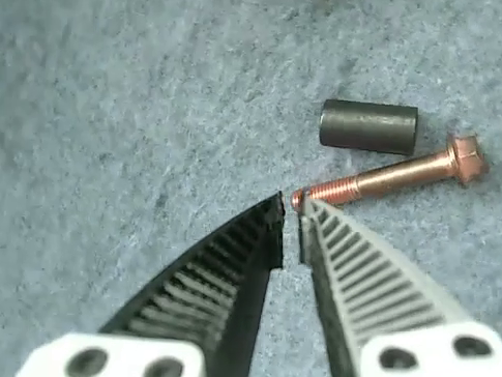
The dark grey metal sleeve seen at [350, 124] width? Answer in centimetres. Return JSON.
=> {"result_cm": 1.6}
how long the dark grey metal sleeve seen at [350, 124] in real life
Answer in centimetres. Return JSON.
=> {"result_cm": 3.4}
